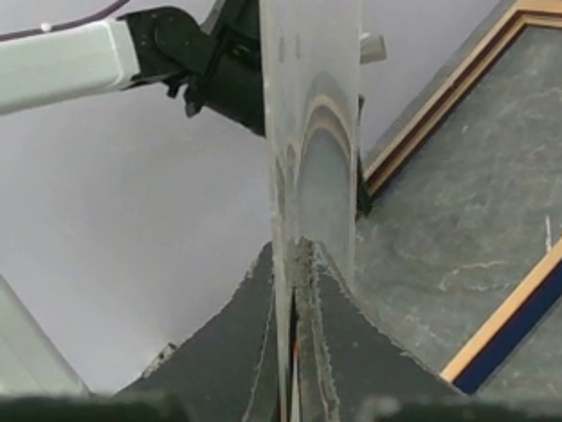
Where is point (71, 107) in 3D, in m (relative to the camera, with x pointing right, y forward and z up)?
(-0.236, 0.877, 0.118)

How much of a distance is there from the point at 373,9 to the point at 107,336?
20.17 inches

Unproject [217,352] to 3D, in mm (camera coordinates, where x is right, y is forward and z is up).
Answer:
(-7, 91, -16)

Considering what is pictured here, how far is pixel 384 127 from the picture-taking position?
0.971m

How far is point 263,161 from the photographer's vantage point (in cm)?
94.6

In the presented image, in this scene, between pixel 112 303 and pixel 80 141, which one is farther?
pixel 112 303

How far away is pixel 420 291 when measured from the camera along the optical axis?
64.4 cm

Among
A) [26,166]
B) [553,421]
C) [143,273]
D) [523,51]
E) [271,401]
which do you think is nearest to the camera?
[553,421]

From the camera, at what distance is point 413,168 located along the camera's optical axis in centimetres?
79.0

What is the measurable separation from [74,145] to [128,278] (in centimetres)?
17.4

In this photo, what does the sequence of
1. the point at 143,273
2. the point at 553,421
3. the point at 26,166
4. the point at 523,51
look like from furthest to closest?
the point at 143,273
the point at 26,166
the point at 523,51
the point at 553,421

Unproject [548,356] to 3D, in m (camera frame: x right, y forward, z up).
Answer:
(0.169, 0.493, -0.091)

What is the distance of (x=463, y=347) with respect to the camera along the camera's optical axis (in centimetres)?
53.1

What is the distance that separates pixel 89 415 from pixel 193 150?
90.1 cm

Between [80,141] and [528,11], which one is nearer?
[528,11]

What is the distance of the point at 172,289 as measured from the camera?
0.965 metres

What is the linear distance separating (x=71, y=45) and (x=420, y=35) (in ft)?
1.599

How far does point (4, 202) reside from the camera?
0.884 meters

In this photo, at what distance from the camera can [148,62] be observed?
643 millimetres

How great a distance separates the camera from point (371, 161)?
883 mm

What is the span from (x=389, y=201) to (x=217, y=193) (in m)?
0.247

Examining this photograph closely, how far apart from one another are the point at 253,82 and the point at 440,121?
0.724 feet

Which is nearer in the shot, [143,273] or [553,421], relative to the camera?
[553,421]
